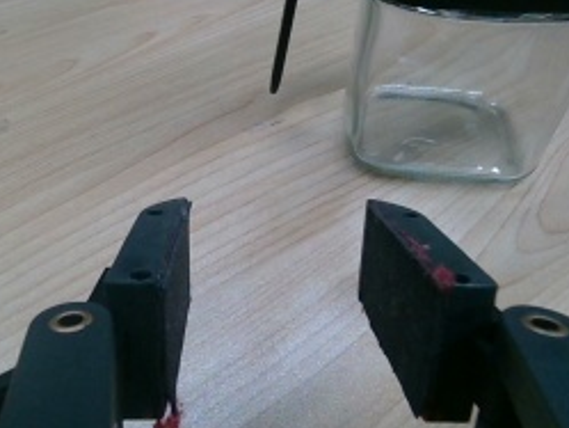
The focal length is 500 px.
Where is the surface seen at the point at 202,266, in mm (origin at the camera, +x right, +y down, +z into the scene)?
(-27, 17, 161)

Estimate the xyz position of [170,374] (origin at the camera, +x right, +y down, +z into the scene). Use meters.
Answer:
(-0.018, 0.026, 0.077)

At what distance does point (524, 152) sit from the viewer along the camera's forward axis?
18.4cm

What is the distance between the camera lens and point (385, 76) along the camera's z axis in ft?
0.56

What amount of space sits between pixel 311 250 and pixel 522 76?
86 mm

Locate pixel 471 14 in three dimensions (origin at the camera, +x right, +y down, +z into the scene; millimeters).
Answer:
(54, -58, 149)

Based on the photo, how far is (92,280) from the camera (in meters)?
0.15

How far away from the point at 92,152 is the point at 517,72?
0.520 feet

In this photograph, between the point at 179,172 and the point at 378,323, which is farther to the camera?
the point at 179,172

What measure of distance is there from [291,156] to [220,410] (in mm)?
108

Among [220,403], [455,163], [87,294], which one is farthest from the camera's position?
[455,163]

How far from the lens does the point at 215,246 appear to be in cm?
16.7

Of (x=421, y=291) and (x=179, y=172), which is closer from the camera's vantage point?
(x=421, y=291)

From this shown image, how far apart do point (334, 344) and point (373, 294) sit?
4.9cm

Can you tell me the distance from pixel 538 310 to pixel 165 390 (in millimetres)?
57

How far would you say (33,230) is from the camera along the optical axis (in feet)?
0.55

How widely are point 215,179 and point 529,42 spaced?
0.368 feet

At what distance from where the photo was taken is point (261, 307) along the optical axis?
15.1 cm

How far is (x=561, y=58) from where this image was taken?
161 mm

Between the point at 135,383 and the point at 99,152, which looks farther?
the point at 99,152

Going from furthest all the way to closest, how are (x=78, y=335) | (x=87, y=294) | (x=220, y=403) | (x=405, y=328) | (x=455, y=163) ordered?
1. (x=455, y=163)
2. (x=87, y=294)
3. (x=220, y=403)
4. (x=405, y=328)
5. (x=78, y=335)

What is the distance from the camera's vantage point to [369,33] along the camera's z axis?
0.555ft

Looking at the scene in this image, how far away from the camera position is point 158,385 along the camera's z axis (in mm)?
75
